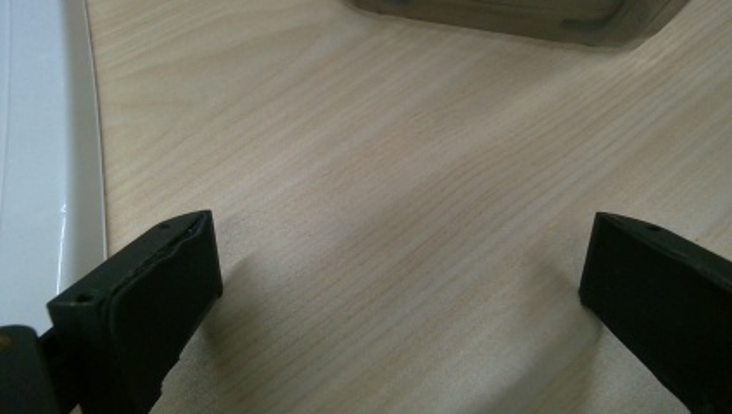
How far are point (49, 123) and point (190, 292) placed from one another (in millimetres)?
80

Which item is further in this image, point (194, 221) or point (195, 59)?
point (195, 59)

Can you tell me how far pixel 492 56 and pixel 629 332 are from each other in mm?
99

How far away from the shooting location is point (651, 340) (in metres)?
0.07

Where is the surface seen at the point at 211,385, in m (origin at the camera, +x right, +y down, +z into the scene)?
(-0.036, 0.042, 0.088)

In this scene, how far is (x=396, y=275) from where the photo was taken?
3.90 inches

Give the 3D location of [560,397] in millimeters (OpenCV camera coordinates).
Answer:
(45, 44, 86)

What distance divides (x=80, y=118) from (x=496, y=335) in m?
0.14

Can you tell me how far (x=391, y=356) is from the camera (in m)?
0.09

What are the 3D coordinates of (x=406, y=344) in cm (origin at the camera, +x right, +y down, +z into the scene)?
(1.0, 3.4, 9.1)

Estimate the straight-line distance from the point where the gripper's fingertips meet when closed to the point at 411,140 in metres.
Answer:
0.03

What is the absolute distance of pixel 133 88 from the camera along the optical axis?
128 mm

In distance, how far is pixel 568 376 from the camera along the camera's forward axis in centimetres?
8.8

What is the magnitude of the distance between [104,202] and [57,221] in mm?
14

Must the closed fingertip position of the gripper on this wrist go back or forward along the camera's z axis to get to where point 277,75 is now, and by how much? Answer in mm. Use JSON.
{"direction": "forward", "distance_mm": 18}

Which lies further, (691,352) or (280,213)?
(280,213)

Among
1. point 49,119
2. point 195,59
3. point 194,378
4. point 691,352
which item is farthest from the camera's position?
point 195,59

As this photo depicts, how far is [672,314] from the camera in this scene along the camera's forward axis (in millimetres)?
64

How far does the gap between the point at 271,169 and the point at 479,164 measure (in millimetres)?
63

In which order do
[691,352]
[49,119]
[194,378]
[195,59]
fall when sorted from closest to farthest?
1. [691,352]
2. [194,378]
3. [49,119]
4. [195,59]

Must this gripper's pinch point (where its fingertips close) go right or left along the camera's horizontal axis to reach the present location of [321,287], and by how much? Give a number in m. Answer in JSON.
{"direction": "left", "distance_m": 0.022}

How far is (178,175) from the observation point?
0.11m

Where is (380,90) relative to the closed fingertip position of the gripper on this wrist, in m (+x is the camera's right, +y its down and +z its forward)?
(-0.005, -0.046, 0.014)

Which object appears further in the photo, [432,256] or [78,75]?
[78,75]

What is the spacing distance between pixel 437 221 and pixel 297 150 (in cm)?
4.8

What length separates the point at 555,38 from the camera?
136 mm

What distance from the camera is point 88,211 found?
10.1 centimetres
